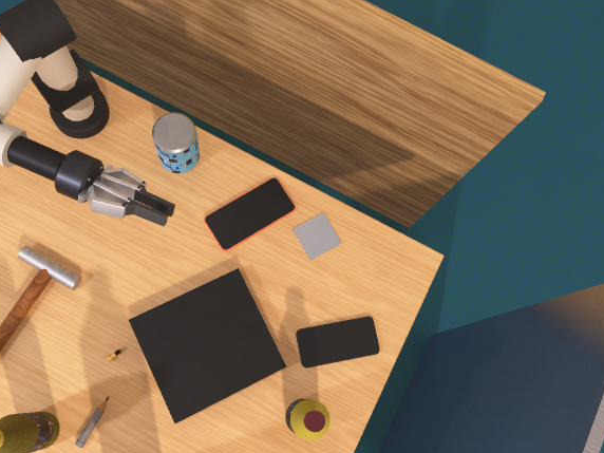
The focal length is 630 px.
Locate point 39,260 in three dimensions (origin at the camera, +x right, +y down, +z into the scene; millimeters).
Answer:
(-449, 58, 1069)

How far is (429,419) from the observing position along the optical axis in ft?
4.797

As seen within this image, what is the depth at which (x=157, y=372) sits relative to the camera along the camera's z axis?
1.043 meters

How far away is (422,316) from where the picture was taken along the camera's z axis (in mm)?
1862

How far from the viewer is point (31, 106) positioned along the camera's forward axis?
1.166 metres

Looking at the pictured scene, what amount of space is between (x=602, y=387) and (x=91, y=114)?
3.065 feet

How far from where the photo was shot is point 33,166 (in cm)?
88.0

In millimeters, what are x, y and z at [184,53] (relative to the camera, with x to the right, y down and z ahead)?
(-298, -438, 1592)

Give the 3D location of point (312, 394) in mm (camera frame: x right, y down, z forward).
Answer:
(17, 291, 1083)

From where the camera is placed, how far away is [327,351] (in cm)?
109.6

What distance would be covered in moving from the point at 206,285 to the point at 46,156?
13.68 inches

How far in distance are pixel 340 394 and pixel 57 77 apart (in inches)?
27.46

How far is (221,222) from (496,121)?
22.07 inches

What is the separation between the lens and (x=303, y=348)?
109.3cm

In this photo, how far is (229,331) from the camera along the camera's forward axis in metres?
1.072

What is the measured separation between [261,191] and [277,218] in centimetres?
5.8

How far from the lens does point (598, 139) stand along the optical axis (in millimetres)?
2072
